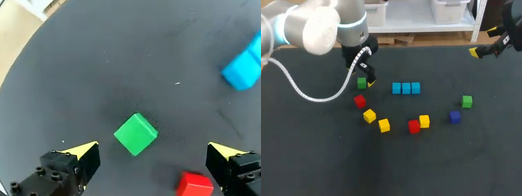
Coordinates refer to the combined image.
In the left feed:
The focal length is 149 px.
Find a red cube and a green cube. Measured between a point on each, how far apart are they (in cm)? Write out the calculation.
Red cube: pixel (194, 189), depth ≈ 12.5 cm
Green cube: pixel (136, 134), depth ≈ 13.7 cm
Difference across the image ≈ 8.4 cm
Depth difference = 13.7 − 12.5 = 1.2 cm
Total distance = √(difference across the image² + depth difference²) = √(8.4² + 1.2²) = 8.5 cm
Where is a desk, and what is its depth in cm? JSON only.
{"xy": [132, 45], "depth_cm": 17.6}
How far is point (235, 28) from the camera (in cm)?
17.0
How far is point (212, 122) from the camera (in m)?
0.160
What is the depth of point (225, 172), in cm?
7.2
